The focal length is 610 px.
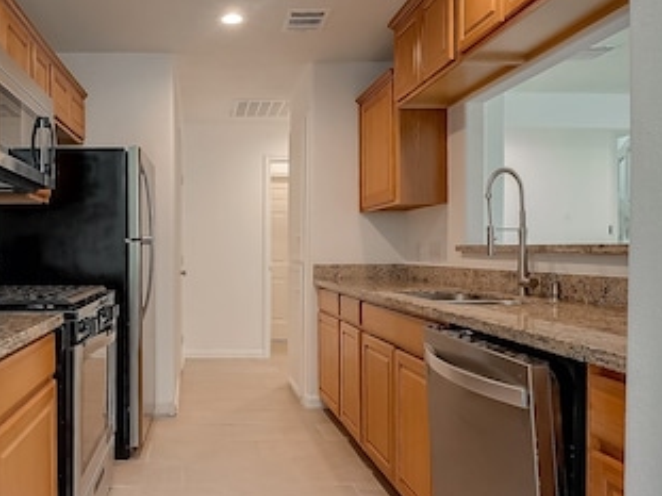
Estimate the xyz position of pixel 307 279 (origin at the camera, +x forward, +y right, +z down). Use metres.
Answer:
(4.42, -0.20, 0.22)

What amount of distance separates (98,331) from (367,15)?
2.28 m

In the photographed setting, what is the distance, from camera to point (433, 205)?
3.82m

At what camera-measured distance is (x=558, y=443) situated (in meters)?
1.58

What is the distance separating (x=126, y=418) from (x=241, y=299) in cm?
306

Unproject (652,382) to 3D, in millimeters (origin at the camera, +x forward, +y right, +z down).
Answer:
(907, 398, 169)

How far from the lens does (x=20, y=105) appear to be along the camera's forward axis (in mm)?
2036

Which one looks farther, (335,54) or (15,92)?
(335,54)

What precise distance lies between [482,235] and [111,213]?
1.95 metres

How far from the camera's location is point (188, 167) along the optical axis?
5.97 m

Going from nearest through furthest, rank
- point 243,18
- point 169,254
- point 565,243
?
point 565,243, point 243,18, point 169,254

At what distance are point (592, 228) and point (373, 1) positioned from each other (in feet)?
5.02

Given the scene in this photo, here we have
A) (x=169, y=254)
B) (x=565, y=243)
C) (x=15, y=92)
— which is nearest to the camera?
(x=15, y=92)

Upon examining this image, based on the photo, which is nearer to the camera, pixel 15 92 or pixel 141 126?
pixel 15 92

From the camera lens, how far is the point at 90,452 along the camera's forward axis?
2203 mm

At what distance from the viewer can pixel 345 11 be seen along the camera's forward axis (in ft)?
11.0

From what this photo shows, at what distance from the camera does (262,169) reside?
617 cm

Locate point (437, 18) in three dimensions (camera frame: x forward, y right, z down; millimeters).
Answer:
(2898, 458, -1058)

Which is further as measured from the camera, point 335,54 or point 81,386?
point 335,54

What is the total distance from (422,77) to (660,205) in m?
2.37

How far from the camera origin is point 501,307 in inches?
93.2

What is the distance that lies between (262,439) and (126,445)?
833 millimetres

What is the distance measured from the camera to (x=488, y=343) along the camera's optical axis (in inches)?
73.1
